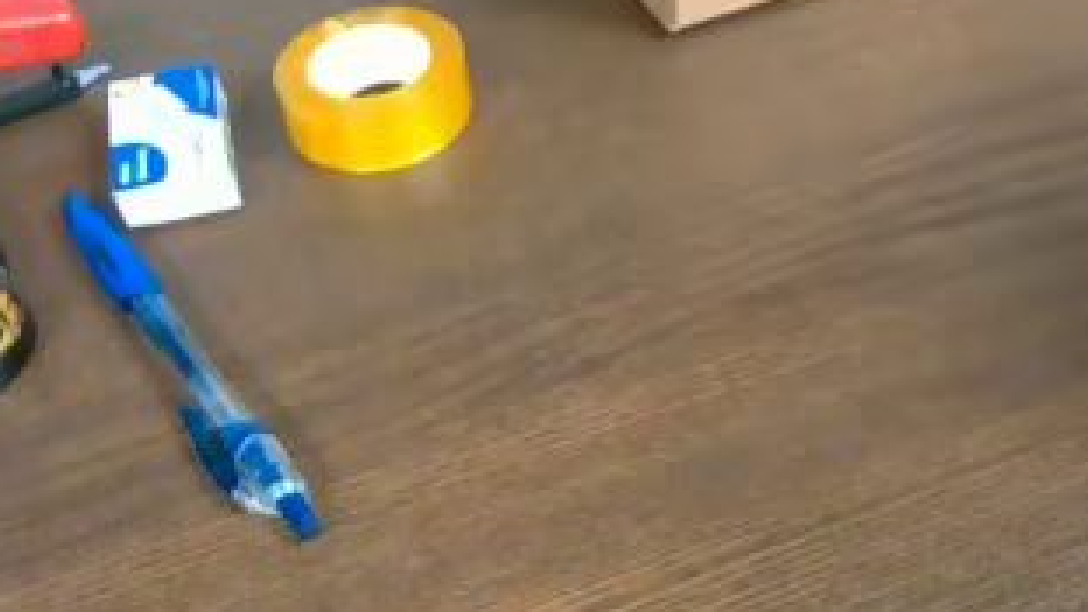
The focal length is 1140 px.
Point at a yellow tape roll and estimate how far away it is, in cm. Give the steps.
Location: (376, 89)
Edges: (285, 113), (465, 68)
Apparent size = sqrt((465 - 285)^2 + (113 - 68)^2) = 186 px
True size: about 5.2 cm
Distance from the camera = focal length * true size / apparent size = 1140 * 5.2 / 186 = 31.9 cm
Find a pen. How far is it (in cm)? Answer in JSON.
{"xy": [236, 445], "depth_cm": 25.6}
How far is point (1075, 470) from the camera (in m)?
0.25
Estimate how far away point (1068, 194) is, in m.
0.31
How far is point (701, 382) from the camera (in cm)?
27.3
